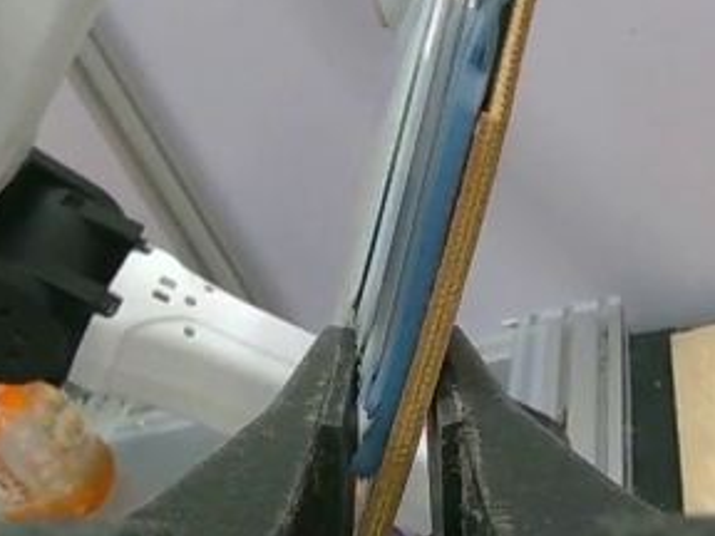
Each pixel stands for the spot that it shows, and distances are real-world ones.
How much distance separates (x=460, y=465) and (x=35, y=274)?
0.368 m

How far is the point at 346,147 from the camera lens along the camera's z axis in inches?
29.42

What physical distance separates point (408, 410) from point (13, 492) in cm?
78.9

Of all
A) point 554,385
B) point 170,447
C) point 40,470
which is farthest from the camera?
point 170,447

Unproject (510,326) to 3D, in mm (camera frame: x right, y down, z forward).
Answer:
(129, 49, 820)

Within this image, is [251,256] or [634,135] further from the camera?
[251,256]

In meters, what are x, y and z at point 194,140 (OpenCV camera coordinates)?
(-0.128, -0.101, 0.775)

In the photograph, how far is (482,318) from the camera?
0.827 meters

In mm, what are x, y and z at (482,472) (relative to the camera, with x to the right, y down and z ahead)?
(11, 19, 89)

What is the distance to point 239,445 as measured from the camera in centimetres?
9.8

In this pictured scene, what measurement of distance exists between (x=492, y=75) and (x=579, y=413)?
0.619 m

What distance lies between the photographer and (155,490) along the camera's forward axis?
2.797ft

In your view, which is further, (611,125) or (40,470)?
(40,470)

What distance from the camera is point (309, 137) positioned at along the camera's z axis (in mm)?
750

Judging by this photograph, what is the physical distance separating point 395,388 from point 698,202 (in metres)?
0.648

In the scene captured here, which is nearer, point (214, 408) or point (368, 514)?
point (368, 514)

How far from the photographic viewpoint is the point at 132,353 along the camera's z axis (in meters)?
0.454

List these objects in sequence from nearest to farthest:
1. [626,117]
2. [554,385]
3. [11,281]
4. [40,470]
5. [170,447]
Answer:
[11,281] → [626,117] → [554,385] → [40,470] → [170,447]

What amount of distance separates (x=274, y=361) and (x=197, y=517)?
39.1 cm

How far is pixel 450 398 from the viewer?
4.42 inches

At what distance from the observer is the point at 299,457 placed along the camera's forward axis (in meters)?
0.094

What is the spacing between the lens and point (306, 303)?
0.850 meters

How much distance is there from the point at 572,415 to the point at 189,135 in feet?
1.193
